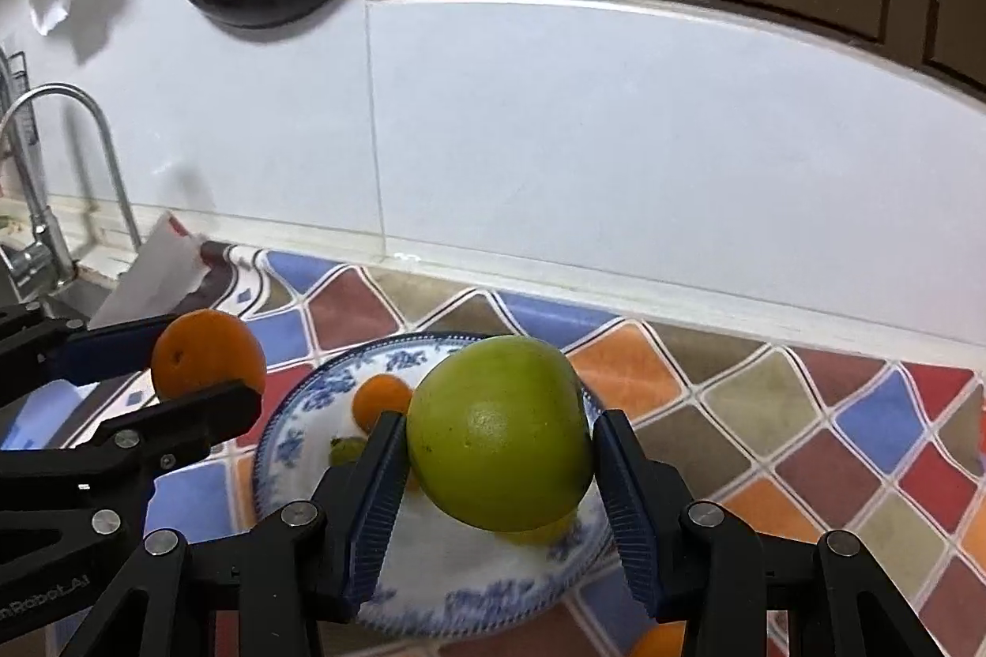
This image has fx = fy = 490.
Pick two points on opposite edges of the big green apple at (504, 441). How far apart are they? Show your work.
True span ≈ 4.1 cm
Edge pixels: (409, 450), (589, 433)
Span in the image = √((589 - 409)² + (450 - 433)²) = 181 px
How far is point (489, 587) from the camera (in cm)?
20.4
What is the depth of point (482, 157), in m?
0.326
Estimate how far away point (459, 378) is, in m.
0.107
